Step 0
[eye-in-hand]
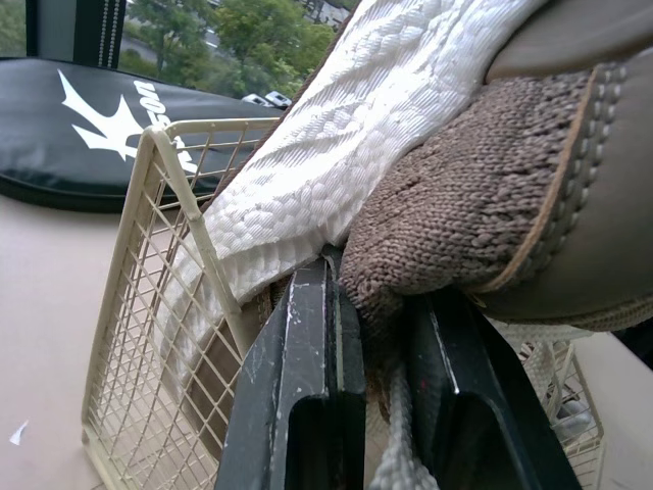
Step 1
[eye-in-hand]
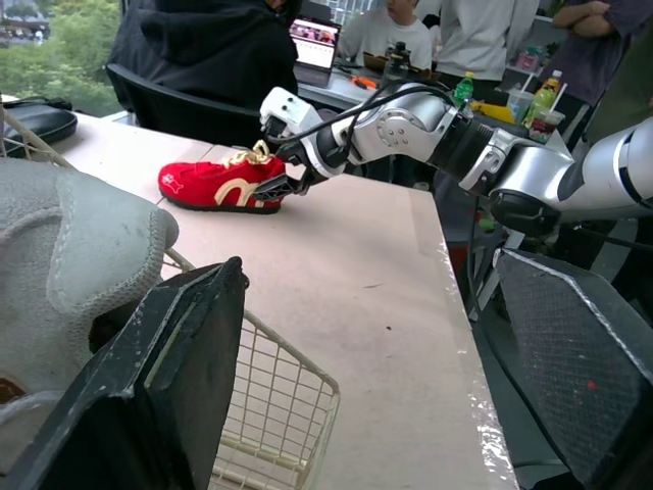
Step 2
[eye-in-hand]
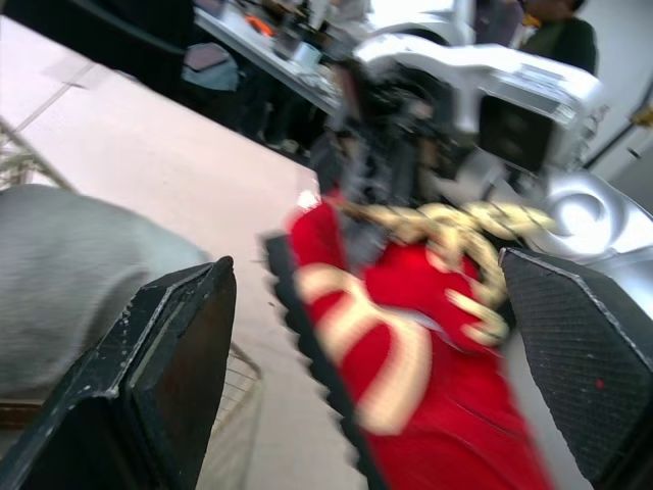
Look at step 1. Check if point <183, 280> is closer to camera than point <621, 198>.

yes

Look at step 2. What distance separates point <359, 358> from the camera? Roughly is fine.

around 5 inches

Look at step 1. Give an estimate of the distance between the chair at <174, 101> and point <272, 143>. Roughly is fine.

around 17 inches

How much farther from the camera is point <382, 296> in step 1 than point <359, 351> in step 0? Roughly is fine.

15 inches

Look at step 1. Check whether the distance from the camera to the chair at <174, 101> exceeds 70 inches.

no

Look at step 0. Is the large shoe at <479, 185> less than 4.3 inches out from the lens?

yes

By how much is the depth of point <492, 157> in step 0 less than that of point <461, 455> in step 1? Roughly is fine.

9 inches

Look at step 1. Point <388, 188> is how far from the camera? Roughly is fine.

around 27 inches

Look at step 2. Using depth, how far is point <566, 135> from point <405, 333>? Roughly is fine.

around 4 inches

